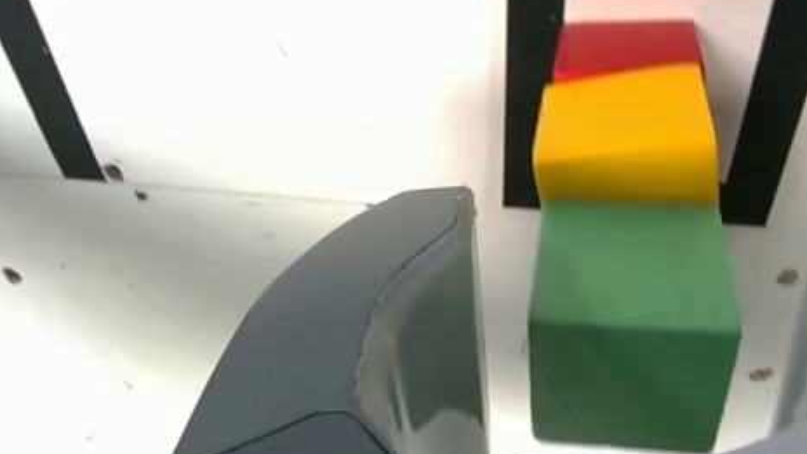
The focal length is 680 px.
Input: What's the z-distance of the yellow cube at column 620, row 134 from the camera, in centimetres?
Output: That's 15.6 cm.
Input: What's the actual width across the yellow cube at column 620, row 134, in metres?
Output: 0.040 m, roughly.
